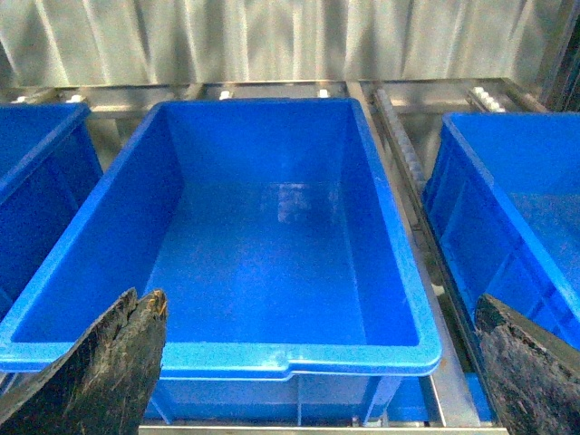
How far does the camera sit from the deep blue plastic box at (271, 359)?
Roughly 264mm.
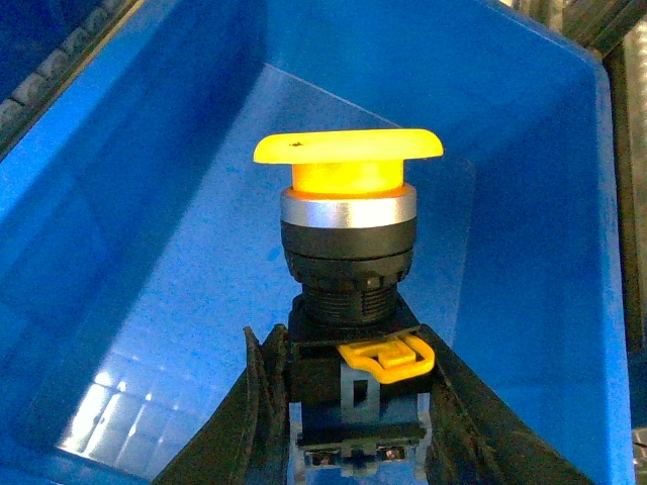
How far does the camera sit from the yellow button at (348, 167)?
Roughly 74mm.
